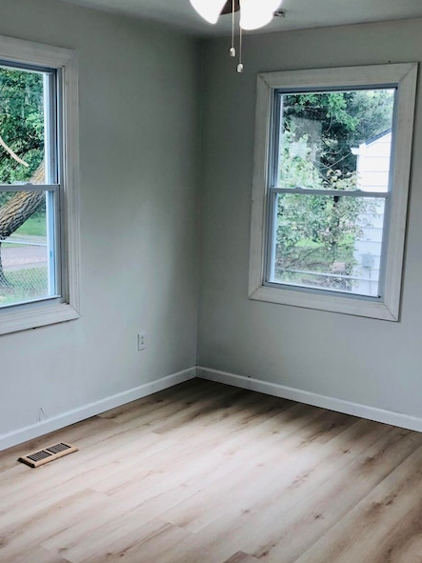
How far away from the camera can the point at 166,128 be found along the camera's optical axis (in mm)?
4557

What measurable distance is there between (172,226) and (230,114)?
34.2 inches

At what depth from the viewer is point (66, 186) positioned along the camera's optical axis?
3.86 m

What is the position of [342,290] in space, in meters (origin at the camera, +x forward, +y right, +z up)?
(4.43, 0.86, -0.06)

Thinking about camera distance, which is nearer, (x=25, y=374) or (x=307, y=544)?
(x=307, y=544)

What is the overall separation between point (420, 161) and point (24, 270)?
7.78 ft

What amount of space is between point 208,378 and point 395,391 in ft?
4.77

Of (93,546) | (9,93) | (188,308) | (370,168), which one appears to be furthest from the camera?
(188,308)

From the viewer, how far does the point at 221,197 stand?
4.83 metres

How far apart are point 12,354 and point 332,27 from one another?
2.75 meters

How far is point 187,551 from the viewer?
2.76m

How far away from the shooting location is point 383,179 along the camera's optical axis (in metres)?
4.18

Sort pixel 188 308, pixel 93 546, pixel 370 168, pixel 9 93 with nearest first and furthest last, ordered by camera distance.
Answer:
1. pixel 93 546
2. pixel 9 93
3. pixel 370 168
4. pixel 188 308

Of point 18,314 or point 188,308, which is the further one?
point 188,308

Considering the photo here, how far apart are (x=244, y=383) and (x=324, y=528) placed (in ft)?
6.35

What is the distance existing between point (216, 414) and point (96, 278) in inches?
46.0

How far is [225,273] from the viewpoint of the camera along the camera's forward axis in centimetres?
489

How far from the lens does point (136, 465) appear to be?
11.6 ft

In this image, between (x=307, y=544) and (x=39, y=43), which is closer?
(x=307, y=544)

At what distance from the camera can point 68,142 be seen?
3.83 meters

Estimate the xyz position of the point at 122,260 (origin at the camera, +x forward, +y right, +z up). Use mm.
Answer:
(4338, -572, 134)

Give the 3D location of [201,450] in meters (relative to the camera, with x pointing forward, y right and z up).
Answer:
(3.78, -0.05, -0.96)

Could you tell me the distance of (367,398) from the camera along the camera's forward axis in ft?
14.2
